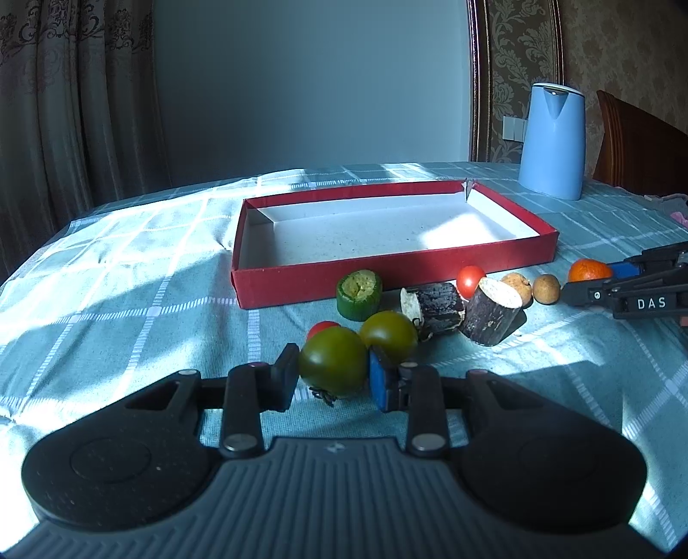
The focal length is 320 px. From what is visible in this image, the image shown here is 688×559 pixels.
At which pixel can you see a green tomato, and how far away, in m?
(333, 366), 0.137 m

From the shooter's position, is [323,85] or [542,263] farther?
[323,85]

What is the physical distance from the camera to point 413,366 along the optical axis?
0.331 feet

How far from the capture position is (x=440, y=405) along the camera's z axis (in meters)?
0.075

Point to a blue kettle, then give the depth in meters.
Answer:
[553, 142], 0.479 meters

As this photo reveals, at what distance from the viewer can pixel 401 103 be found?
3.428 feet

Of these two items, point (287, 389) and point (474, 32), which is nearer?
point (287, 389)

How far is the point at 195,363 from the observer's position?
0.597 ft

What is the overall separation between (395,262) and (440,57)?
1097mm

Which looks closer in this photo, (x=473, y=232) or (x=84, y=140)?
(x=473, y=232)

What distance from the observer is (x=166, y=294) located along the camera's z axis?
10.14 inches

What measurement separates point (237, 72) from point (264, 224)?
38.33 inches

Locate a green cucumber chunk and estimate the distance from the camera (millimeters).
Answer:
(359,295), 214 millimeters

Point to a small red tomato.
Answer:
(320, 327)

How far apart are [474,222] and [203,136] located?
113.9 cm

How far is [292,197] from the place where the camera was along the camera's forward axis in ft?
1.274

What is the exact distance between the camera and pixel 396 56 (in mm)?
954

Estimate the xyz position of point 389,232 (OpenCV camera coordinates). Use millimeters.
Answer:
(61, -44, 351)

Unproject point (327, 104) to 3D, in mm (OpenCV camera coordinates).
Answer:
(-28, -616, 1069)

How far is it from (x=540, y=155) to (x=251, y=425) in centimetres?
67.1

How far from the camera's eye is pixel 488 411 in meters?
0.068

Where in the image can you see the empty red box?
[387, 275]
